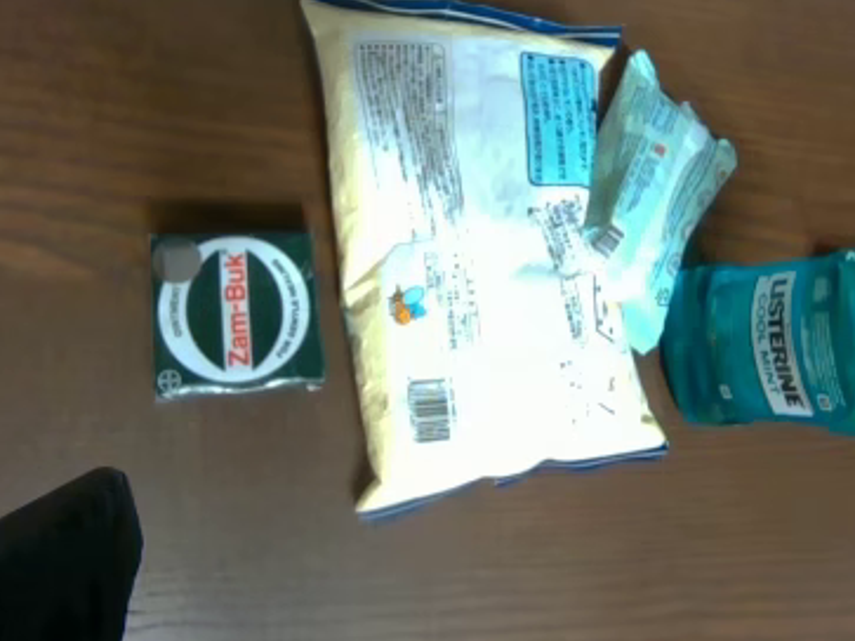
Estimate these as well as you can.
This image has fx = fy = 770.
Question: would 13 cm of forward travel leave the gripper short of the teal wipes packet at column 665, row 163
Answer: Yes

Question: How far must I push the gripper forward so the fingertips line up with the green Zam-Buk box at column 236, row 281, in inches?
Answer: Around 7.3 in to go.

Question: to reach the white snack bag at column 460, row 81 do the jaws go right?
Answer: No

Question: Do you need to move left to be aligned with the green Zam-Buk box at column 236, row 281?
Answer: Yes

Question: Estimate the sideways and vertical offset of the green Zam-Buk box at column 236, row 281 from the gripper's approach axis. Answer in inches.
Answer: Go 3.9 in to the left and 2.8 in down.

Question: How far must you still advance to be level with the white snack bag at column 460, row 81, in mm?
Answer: Close to 222 mm.

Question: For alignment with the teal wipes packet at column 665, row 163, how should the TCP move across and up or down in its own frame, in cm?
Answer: Aligning the claw with the teal wipes packet at column 665, row 163 in gripper coordinates takes 7.9 cm to the right and 5.3 cm down.

